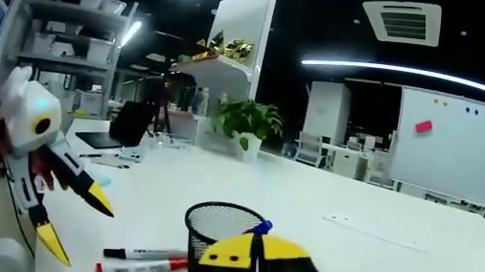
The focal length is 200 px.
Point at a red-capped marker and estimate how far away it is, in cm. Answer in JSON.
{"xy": [158, 266], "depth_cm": 19.1}
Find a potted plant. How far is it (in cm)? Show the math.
Pixel: (247, 121)
Opposite edges: (229, 137), (277, 110)
Span in pixels = √((277 - 229)² + (137 - 110)²) = 55 px
Real span ≈ 28.1 cm
Depth = focal length × real span / span in pixels = 200 × 28.1 / 55 = 102.2 cm
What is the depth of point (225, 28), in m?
1.532
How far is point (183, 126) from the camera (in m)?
1.139
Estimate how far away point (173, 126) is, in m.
1.193
